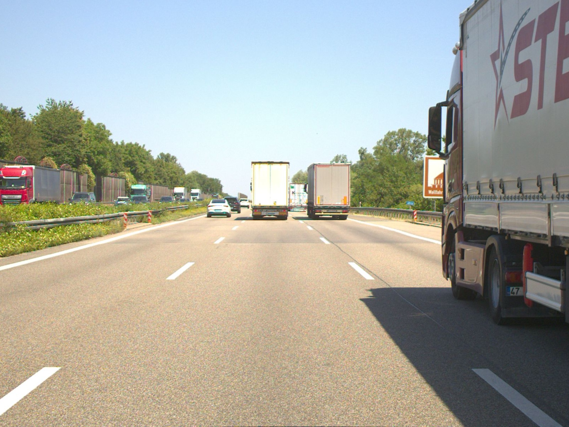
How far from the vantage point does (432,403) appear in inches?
354

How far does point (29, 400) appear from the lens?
9152 millimetres

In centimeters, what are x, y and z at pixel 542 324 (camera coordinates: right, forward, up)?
(271, 1277, -115)

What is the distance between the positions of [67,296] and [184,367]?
7978 mm

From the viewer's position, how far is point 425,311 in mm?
16315

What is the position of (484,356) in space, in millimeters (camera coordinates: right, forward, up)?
(1935, 11752, -1367)

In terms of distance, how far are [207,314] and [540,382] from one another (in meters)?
6.61

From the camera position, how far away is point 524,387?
979 centimetres

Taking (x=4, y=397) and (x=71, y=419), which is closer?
(x=71, y=419)

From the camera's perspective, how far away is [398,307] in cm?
1693

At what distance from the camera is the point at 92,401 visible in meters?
9.22

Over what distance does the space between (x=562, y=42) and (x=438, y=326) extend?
14.6 ft

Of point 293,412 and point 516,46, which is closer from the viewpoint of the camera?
point 293,412

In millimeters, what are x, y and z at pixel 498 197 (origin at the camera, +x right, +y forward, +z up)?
(2611, 14846, 197)

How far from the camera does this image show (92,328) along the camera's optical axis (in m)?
14.2

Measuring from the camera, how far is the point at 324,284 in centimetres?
2103

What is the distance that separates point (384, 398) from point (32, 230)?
2934cm

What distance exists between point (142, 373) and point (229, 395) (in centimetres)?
132

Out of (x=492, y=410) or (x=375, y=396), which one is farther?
(x=375, y=396)

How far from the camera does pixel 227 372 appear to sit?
10.5 metres

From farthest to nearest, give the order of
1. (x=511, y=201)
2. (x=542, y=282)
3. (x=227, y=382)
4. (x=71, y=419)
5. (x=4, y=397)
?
(x=511, y=201)
(x=542, y=282)
(x=227, y=382)
(x=4, y=397)
(x=71, y=419)

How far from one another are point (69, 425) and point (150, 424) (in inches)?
21.2

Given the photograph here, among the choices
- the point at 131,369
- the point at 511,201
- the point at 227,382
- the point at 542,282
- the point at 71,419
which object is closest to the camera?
the point at 71,419
